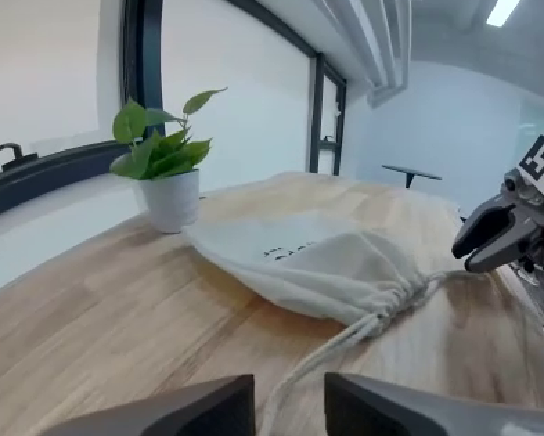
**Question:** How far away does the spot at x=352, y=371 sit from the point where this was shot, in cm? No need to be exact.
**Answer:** 11

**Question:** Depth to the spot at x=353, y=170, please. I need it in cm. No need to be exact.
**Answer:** 276

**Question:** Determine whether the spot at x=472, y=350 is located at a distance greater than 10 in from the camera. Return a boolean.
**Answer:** False

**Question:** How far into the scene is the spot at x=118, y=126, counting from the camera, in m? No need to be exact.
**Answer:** 0.27

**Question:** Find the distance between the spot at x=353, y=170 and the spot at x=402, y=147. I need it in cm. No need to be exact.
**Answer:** 101

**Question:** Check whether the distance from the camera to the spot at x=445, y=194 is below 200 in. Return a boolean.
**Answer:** True

